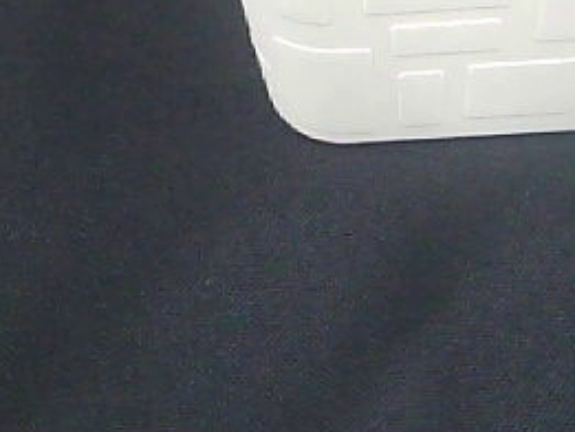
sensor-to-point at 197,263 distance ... 415 mm
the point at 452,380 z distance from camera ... 384 mm
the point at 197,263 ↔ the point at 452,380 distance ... 102 mm
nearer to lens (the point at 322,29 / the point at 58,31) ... the point at 322,29
